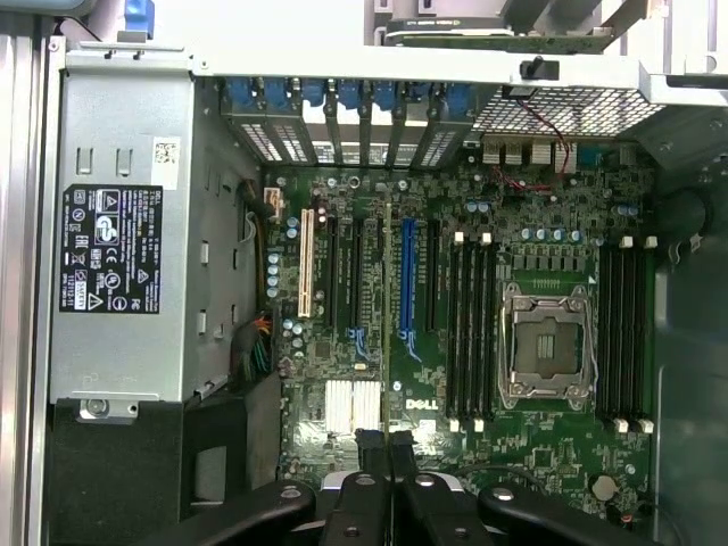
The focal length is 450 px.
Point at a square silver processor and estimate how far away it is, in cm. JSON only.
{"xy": [547, 361], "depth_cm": 36.3}
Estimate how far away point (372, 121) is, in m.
0.27
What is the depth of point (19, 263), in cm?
37.8
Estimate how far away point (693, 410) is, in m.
0.32
